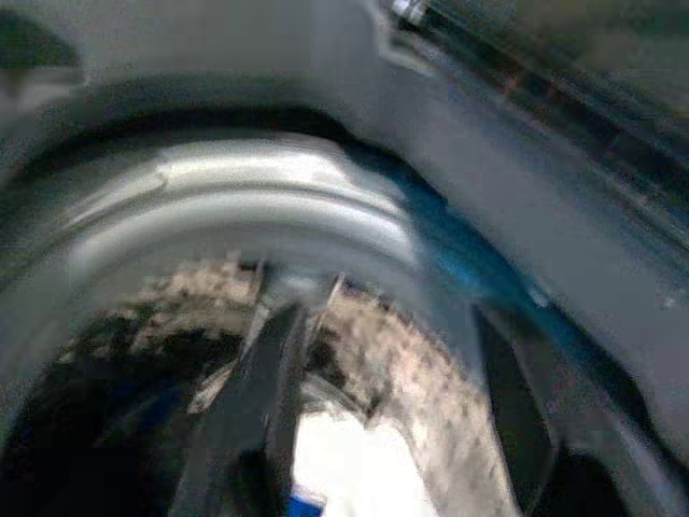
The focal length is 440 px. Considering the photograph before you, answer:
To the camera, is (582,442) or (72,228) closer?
(582,442)

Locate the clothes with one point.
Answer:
(355, 453)

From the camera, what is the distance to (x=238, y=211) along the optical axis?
33.1 centimetres

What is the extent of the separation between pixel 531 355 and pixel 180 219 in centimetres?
28.8

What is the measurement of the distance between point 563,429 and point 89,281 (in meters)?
0.316

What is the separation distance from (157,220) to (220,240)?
0.170ft

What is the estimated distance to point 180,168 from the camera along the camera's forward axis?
30.9cm

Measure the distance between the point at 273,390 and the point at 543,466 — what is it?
4.4 centimetres

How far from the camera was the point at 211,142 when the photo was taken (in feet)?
1.055

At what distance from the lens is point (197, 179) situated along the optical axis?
0.315 metres

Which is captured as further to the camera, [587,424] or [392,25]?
[392,25]

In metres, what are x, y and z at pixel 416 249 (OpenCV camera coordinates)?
(0.055, -0.003, 0.336)

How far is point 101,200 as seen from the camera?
28.4 cm

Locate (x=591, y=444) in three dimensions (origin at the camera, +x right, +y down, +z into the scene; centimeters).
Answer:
(3.5, 2.7, 6.2)

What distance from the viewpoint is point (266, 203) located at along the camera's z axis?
0.333m

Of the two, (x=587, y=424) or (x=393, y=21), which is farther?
(x=393, y=21)

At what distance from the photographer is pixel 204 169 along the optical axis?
1.038ft

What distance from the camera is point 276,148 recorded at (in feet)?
1.083
